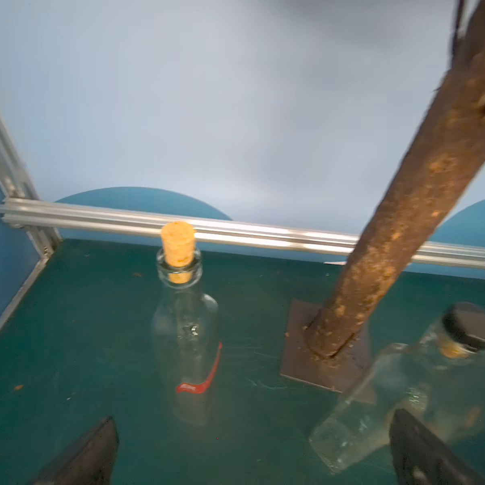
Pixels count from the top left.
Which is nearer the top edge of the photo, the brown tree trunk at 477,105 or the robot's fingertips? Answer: the brown tree trunk at 477,105
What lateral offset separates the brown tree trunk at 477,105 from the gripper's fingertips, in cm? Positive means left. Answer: -14.4
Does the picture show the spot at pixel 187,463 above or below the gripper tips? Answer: below
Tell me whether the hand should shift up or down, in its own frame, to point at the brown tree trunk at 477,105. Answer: up
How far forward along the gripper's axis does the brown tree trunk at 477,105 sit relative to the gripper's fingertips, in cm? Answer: 13.5
